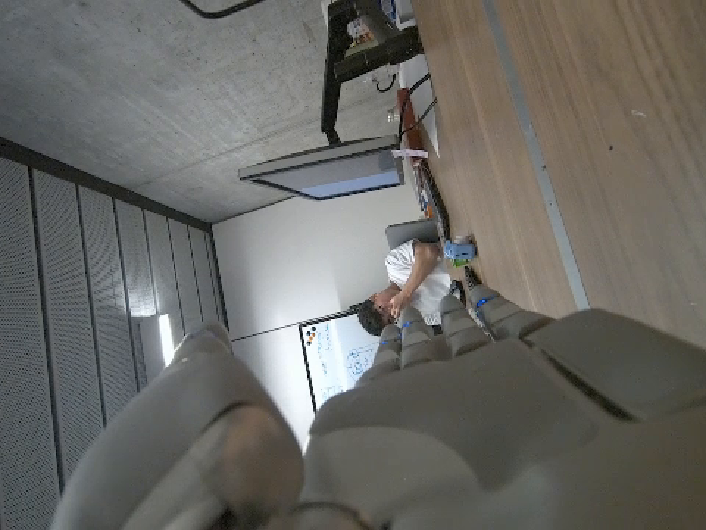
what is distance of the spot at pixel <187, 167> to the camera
183.4 cm
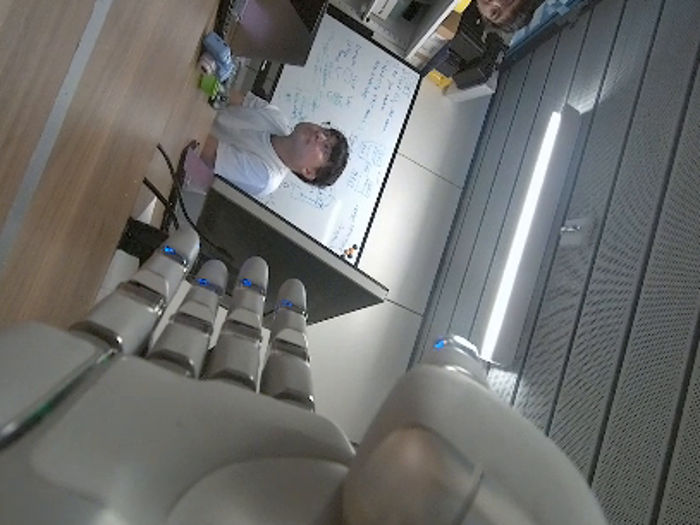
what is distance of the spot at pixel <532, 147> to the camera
235.5 cm
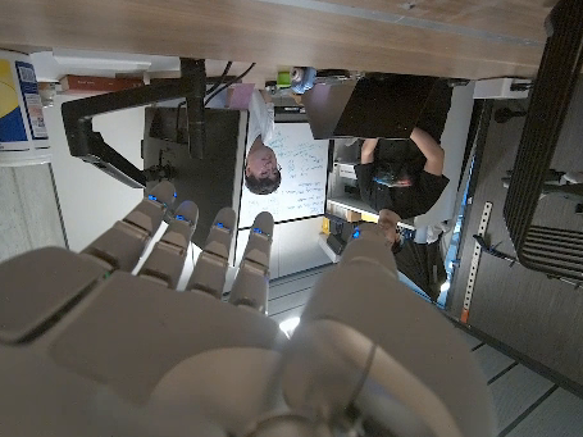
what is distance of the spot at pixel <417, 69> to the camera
67.5 cm
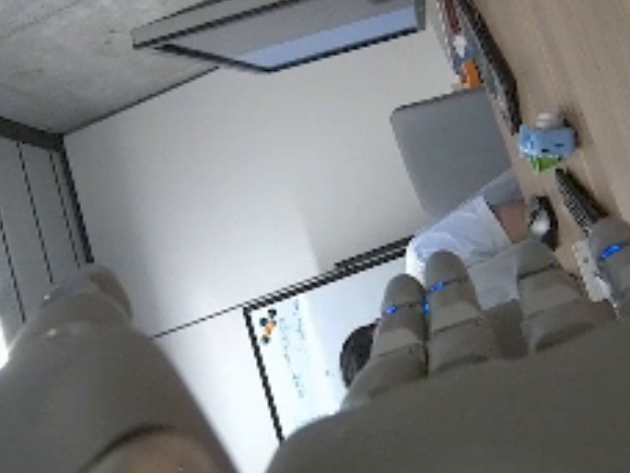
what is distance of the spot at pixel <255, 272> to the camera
243.7 cm
